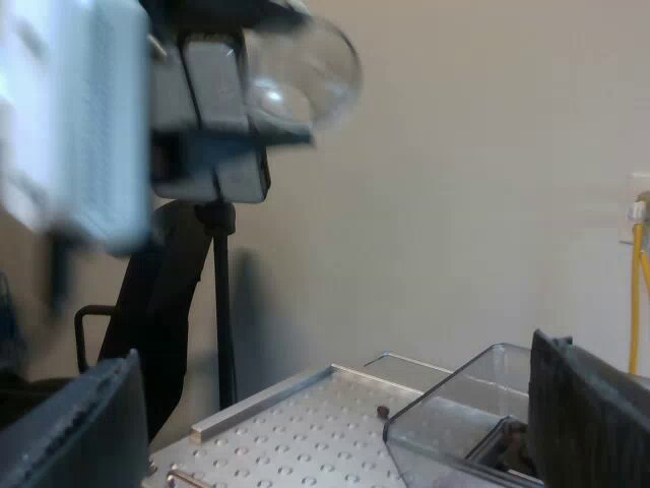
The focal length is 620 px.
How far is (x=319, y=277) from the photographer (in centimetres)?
151.1

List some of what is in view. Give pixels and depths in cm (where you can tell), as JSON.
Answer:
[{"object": "clear bean hopper", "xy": [457, 407]}, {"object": "black stand", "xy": [218, 305], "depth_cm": 114.4}]

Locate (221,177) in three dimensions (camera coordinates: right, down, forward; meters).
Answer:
(-0.050, -0.035, 0.277)

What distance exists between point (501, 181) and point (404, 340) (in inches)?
16.12

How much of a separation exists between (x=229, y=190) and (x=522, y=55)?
1.00m

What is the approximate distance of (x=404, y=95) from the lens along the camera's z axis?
4.256ft

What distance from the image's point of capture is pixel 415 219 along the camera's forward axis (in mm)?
1326

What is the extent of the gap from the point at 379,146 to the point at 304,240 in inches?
12.39

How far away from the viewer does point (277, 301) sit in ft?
5.27

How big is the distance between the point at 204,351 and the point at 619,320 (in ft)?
3.48

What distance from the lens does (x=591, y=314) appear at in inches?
44.69

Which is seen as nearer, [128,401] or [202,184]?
[128,401]

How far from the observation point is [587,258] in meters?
1.13

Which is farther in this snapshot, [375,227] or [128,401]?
[375,227]

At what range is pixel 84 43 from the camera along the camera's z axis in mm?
172

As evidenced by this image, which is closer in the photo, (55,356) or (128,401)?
(128,401)

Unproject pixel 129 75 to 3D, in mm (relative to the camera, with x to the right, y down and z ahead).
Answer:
(-59, -52, 180)

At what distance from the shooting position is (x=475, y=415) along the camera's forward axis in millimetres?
390
